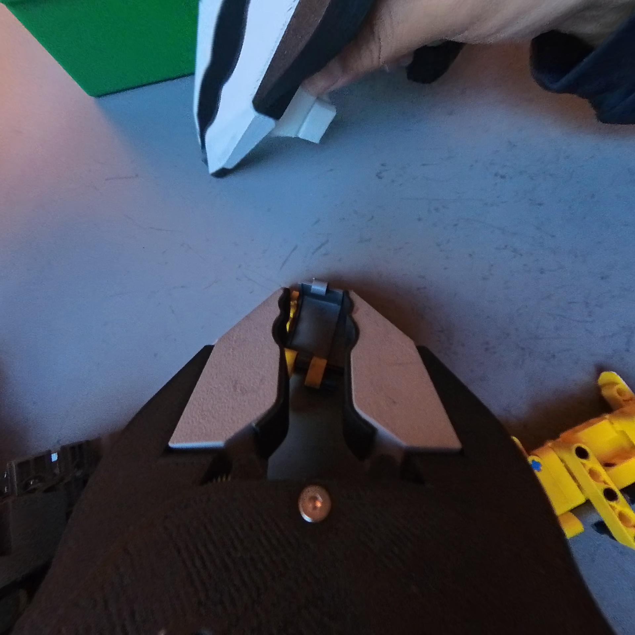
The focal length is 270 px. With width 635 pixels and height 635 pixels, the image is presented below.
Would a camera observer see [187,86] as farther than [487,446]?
Yes

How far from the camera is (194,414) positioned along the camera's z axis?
7.0cm

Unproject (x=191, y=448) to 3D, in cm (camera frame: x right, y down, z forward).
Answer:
(-3.0, 3.1, 6.3)

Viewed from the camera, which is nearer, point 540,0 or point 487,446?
point 487,446

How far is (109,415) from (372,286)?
158mm

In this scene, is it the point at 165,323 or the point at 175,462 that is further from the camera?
the point at 165,323

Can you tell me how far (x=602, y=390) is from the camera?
14.0cm

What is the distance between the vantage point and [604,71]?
12.0 cm

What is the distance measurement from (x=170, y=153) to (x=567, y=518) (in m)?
0.28

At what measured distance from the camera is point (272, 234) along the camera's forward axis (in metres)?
0.16

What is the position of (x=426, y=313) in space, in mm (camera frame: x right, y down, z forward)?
(63, -2, 154)

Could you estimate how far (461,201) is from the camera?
0.17 m

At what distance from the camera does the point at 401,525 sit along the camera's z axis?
4.7 centimetres

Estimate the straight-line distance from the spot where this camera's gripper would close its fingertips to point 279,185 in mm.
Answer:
76

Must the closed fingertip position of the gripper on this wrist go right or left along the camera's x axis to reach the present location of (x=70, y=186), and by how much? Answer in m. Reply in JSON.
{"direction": "left", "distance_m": 0.155}

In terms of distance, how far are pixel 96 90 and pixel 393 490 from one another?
0.901ft

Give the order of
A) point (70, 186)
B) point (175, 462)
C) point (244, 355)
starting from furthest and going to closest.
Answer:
point (70, 186), point (244, 355), point (175, 462)

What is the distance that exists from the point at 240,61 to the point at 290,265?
91 mm

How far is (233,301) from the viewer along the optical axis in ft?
0.50

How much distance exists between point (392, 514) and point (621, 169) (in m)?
0.26

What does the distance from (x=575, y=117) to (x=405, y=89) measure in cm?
11.8

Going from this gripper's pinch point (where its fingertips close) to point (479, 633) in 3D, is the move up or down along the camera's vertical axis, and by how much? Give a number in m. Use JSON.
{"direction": "down", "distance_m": 0.059}

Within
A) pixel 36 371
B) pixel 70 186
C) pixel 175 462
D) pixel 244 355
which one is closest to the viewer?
pixel 175 462

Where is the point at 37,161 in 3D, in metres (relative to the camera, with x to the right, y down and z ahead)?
(-0.179, -0.100, 0.171)

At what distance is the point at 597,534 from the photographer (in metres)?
0.13

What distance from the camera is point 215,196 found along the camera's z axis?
0.17 m

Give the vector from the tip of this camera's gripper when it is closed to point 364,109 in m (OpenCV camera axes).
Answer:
(0.033, -0.128, 0.031)
